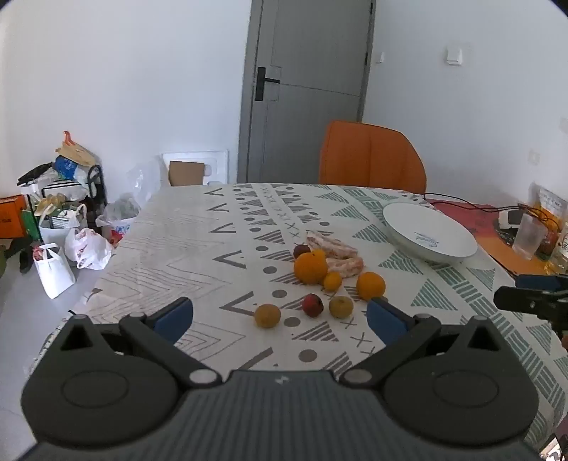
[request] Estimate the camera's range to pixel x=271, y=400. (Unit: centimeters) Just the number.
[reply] 5.1
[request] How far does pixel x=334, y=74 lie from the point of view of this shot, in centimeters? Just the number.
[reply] 157.2
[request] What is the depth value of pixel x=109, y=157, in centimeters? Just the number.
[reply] 148.8
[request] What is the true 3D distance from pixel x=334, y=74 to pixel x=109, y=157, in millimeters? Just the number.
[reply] 1675
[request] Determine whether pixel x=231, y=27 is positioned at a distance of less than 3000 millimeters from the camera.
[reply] yes
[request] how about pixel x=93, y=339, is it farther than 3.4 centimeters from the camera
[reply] yes
